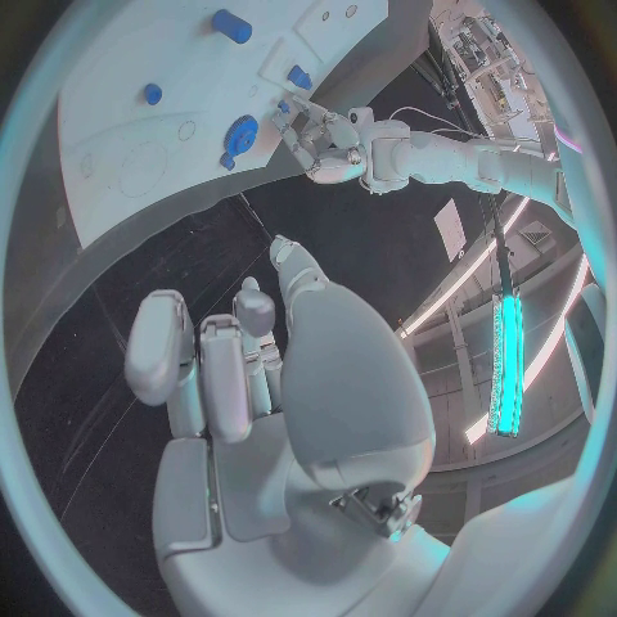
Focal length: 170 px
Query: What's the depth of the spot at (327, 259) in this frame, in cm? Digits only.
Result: 103.9
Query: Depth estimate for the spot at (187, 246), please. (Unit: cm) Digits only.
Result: 67.1
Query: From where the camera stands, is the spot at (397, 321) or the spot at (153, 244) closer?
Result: spot at (153, 244)
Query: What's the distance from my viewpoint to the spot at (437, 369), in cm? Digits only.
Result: 218.9
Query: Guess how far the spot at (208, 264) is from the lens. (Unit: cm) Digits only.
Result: 73.2
